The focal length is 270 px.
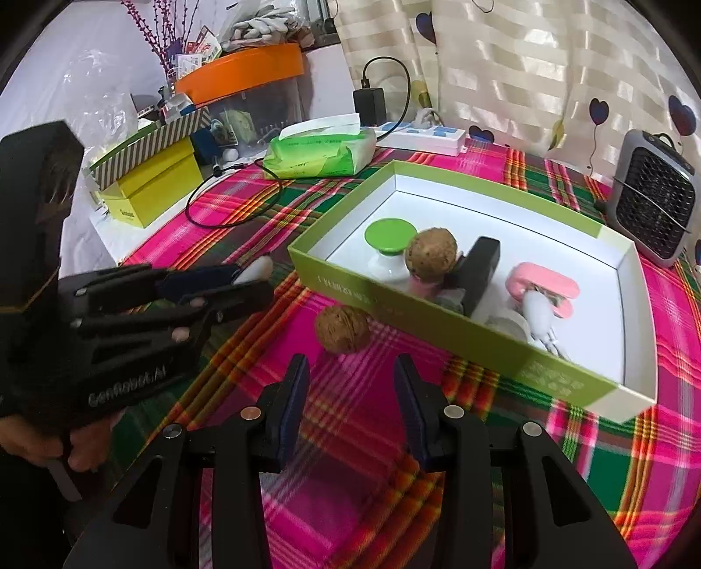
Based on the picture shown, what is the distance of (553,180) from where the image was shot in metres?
0.272

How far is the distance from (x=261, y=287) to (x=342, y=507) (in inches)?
4.78

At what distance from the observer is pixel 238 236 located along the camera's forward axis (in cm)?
25.2

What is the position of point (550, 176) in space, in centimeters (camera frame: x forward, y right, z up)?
(28.0, 28.9, 16.9)

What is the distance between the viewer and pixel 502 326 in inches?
4.68

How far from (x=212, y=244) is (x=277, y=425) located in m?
0.232

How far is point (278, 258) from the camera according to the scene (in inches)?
8.51

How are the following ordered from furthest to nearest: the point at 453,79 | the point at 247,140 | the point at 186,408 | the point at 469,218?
the point at 247,140 → the point at 453,79 → the point at 469,218 → the point at 186,408

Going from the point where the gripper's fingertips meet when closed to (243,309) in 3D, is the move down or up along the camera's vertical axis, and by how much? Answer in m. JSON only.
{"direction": "up", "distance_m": 0.028}

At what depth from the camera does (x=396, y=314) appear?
0.473 feet

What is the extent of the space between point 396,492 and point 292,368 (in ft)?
0.249

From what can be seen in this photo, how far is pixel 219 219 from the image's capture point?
0.932ft

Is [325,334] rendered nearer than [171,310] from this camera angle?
No

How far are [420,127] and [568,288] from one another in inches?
13.37

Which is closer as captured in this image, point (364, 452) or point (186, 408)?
point (364, 452)

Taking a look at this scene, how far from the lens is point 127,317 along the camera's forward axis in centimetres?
8.3

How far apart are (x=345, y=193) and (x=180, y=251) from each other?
0.194 m

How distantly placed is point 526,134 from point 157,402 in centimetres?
56.8

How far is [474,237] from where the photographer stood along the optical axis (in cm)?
19.9

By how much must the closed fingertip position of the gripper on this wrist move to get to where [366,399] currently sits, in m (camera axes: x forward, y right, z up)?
(0.002, 0.008, -0.018)

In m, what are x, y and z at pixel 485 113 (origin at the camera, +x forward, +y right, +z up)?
(0.325, 0.223, 0.295)

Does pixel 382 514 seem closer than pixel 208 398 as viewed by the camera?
Yes

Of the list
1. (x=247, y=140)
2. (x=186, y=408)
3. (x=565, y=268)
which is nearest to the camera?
(x=186, y=408)

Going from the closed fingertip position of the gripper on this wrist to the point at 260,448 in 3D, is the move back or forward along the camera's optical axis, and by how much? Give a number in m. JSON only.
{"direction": "back", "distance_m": 0.064}

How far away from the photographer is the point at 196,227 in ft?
0.932

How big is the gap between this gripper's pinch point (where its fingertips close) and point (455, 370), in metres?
0.057

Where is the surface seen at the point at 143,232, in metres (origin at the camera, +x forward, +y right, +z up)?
(0.322, -0.321, 0.095)
